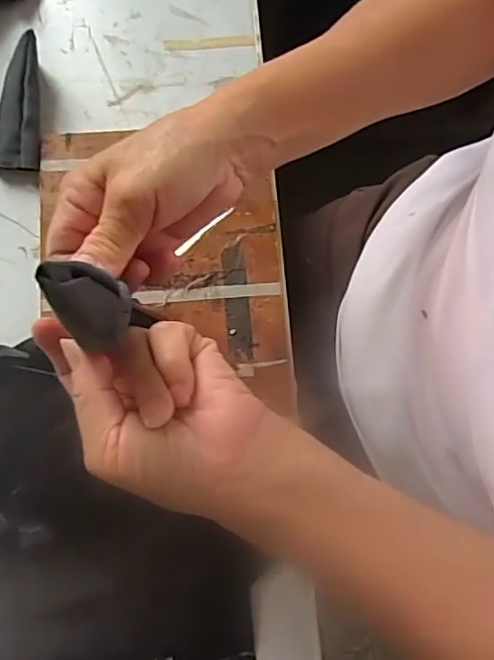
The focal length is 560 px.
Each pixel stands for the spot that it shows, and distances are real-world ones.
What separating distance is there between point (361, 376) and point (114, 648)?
9.65 inches

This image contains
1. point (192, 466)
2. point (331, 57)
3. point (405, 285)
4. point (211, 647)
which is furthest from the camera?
point (211, 647)

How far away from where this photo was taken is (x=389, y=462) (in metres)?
0.416

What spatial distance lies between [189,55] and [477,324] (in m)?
0.327

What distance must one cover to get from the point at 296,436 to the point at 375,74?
0.192 metres

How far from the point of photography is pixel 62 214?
0.263 meters

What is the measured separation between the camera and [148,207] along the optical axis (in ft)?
0.817

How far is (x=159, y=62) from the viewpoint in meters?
0.443

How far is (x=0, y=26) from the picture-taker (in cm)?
44.0

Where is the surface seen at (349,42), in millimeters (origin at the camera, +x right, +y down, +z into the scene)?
(54, -151, 277)

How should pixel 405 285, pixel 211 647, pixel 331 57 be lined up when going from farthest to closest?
pixel 211 647 → pixel 405 285 → pixel 331 57

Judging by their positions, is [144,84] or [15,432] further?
[144,84]

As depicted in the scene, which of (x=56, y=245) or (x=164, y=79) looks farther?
(x=164, y=79)

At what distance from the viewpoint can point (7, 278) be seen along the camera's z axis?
1.387ft

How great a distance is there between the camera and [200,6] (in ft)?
1.474

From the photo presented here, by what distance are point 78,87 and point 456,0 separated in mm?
299

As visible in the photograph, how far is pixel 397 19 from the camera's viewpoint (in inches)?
10.82

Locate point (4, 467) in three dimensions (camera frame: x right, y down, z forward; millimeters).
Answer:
(-159, 87, 383)

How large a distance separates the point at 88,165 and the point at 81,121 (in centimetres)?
21.0

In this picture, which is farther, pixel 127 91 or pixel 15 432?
pixel 127 91

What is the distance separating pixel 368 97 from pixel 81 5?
0.971 feet

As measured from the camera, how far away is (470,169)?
0.386m

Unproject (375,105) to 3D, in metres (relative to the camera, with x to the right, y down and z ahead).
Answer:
(0.073, -0.129, 0.305)
